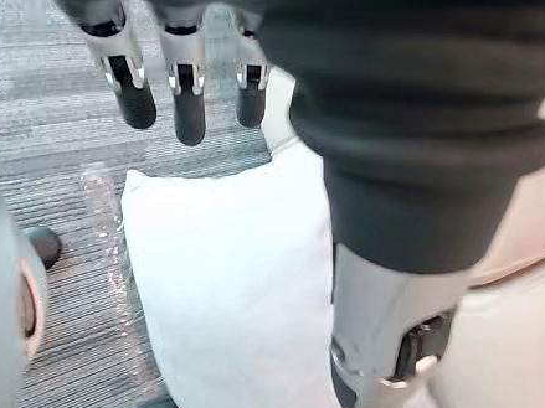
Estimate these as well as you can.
Prompt: For my depth test, please say which of pixel (164, 267) and pixel (348, 306) is the farther object.
Response: pixel (164, 267)

Prompt: At what distance from the camera does pixel (123, 19) appear?
Response: 11.9 cm

Prompt: What's the depth of pixel (210, 166) in this frame?
Response: 65.7 cm

Prompt: What's the camera depth reading for pixel (130, 212)?
Response: 53.2 cm

Prompt: From the camera, how far is pixel (313, 387)?
Response: 34.1 cm

Prompt: Checking: how far is pixel (49, 238) from my camera right now?
Response: 52.4 cm

Prompt: Measure pixel (348, 306) to pixel (123, 19), straight line.
Response: 10.9 cm

